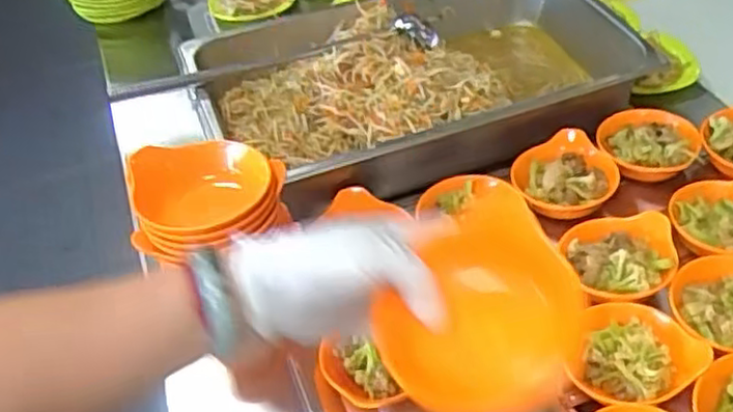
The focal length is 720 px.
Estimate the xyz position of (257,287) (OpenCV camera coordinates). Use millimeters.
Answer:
(-58, 46, 405)

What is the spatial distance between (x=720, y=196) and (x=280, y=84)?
0.522 meters

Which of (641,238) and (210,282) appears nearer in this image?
(210,282)

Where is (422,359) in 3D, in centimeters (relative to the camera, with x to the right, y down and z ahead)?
(3.2, 8.6, 39.8)

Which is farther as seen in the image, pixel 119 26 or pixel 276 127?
pixel 119 26

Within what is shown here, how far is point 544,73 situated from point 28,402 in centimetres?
78.9

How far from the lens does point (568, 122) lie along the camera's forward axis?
2.639ft

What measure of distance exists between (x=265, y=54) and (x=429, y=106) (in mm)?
228

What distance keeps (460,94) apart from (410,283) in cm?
46.2

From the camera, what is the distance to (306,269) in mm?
402

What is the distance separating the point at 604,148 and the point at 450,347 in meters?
0.476

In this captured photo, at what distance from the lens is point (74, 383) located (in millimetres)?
391

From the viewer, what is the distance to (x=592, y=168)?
0.773 meters

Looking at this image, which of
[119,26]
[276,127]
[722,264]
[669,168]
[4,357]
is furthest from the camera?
[119,26]

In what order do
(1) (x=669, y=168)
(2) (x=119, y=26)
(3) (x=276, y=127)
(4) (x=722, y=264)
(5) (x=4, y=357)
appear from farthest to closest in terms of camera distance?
(2) (x=119, y=26) → (3) (x=276, y=127) → (1) (x=669, y=168) → (4) (x=722, y=264) → (5) (x=4, y=357)

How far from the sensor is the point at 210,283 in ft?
1.334

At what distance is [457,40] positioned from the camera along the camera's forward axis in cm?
98.7

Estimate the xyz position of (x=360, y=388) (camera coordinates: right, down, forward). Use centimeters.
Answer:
(-0.4, 16.2, 63.7)

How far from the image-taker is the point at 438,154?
2.599 ft

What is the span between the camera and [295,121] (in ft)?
2.787

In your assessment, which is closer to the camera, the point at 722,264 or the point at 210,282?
the point at 210,282

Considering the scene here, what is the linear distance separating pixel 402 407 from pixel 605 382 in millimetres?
183

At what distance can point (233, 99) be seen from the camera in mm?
894
